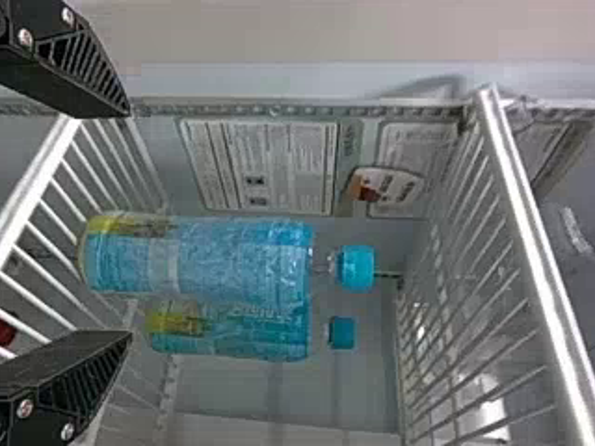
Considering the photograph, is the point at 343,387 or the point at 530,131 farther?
the point at 343,387

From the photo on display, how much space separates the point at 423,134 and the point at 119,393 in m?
0.351

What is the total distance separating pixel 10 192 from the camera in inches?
17.82

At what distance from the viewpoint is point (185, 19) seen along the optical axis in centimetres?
27.6

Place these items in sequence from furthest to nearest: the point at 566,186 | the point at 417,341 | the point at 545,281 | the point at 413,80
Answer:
the point at 417,341, the point at 566,186, the point at 413,80, the point at 545,281

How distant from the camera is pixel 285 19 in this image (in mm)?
272

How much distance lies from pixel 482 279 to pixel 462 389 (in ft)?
0.334

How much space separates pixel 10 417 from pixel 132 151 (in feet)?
0.926

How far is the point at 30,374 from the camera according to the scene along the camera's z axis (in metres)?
0.123

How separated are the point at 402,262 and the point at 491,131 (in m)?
0.285

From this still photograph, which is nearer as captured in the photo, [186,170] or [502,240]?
[502,240]

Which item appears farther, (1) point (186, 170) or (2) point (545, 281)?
(1) point (186, 170)

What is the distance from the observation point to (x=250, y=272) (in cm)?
26.2

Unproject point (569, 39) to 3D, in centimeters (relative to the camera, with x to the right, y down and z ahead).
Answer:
(17.8, -12.1, 27.4)

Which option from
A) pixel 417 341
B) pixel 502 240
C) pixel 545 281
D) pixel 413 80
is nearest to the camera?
pixel 545 281

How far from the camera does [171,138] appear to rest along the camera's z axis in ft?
1.206

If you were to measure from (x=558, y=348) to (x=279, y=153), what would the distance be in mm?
263

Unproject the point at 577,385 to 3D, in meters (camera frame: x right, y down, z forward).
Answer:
(0.113, 0.066, 0.170)

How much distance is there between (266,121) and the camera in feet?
1.130

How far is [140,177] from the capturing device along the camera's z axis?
1.220 ft

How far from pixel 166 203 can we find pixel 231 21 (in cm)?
21.8

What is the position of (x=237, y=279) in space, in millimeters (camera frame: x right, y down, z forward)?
(-40, 37, 263)

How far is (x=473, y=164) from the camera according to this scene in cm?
29.7
